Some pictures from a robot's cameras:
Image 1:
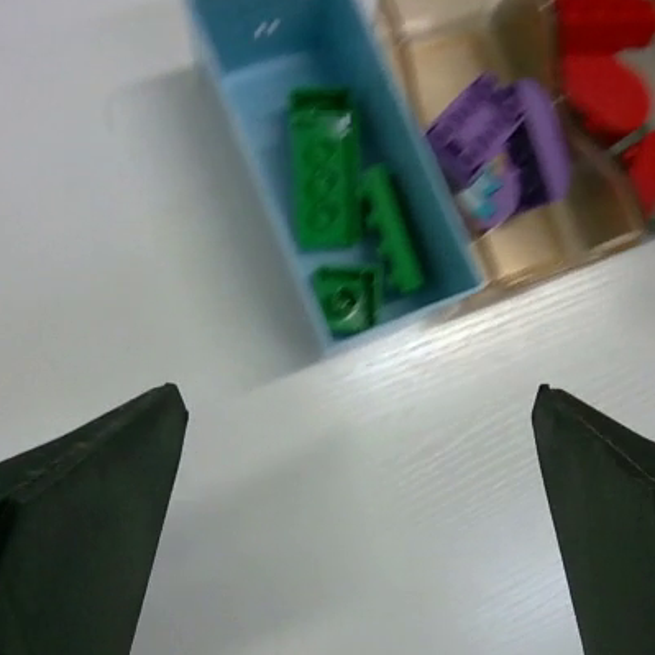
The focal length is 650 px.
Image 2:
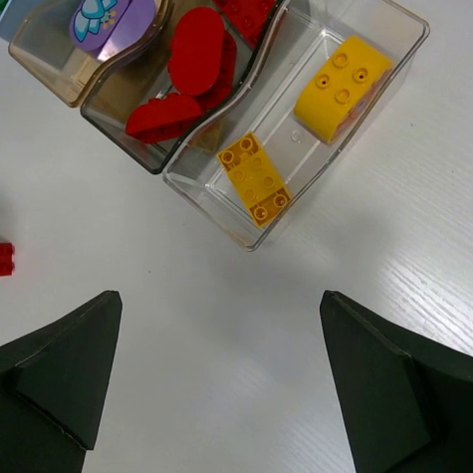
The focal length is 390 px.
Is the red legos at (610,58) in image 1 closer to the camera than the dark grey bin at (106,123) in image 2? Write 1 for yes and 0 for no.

0

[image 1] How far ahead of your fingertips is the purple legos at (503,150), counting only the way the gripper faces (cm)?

19.7 cm.

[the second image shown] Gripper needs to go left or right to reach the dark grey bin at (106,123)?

Left.

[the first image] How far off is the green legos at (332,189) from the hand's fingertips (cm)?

19.4 cm.

